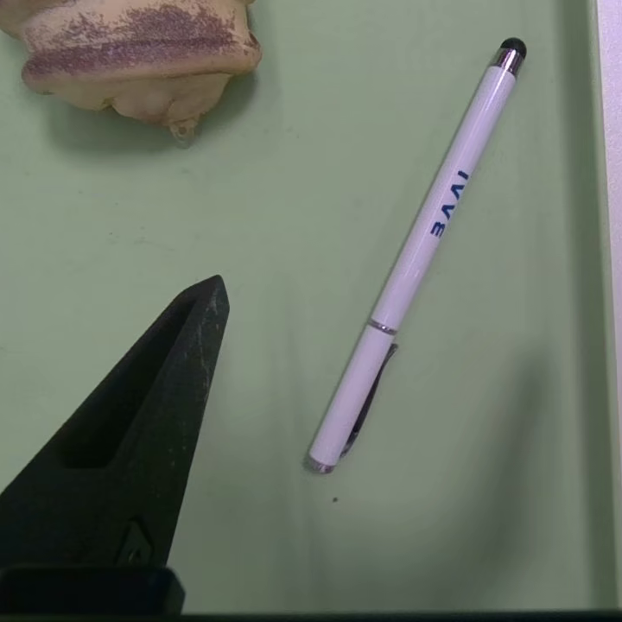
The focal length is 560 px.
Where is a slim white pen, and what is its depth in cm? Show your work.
Pixel: (374, 348)
Opposite edges: (318, 472), (515, 38)
Apparent span = sqrt((515 - 318)^2 + (472 - 38)^2) = 477 px
Actual span: about 13.8 cm
Depth = focal length * actual span / apparent span = 560 * 13.8 / 477 = 16.2 cm
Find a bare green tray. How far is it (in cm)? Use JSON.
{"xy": [36, 218], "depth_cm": 16.5}
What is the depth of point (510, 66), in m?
0.158
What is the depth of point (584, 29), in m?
0.163
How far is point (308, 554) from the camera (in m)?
0.176
